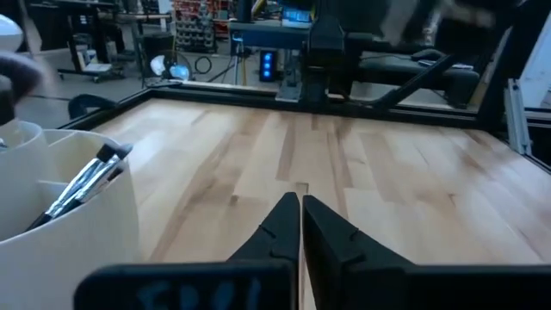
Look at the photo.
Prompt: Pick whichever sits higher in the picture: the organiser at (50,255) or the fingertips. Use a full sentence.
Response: The fingertips are higher in the picture.

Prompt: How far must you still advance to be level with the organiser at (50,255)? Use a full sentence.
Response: The axial distance from the jaws to the organiser is 0.018 m.

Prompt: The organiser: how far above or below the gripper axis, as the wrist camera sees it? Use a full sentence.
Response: In tool coordinates, the vertical delta from the gripper's pointing axis to the organiser is 0.040 m down.

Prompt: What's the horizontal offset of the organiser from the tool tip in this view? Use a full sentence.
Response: Measured left/right from the fingertips, the organiser sits 0.127 m left.

